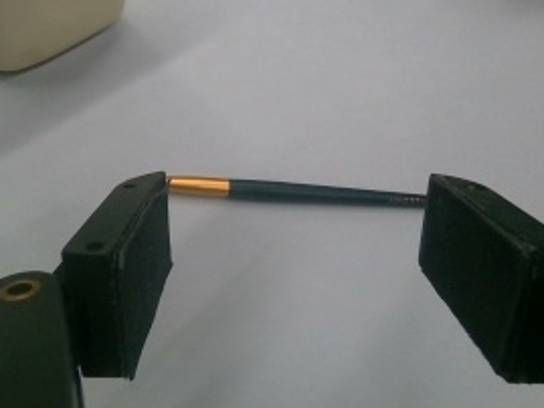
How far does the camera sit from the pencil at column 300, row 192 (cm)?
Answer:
The estimated depth of the pencil at column 300, row 192 from the camera is 19 cm.
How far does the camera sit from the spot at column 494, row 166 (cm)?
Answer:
The estimated depth of the spot at column 494, row 166 from the camera is 24 cm.
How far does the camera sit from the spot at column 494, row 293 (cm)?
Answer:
The estimated depth of the spot at column 494, row 293 from the camera is 8 cm.
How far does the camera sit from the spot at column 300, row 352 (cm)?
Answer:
The estimated depth of the spot at column 300, row 352 from the camera is 16 cm.
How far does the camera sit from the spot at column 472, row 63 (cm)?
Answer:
The estimated depth of the spot at column 472, row 63 from the camera is 28 cm.
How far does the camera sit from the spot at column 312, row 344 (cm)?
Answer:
The estimated depth of the spot at column 312, row 344 from the camera is 16 cm.
